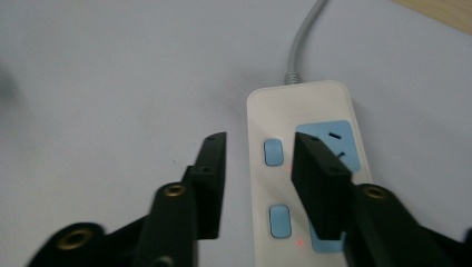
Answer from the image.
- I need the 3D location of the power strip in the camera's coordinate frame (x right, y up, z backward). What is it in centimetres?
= 4.9, 1.7, -16.2
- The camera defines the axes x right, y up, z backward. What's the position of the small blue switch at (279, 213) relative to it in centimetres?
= 2.5, -4.6, -13.8
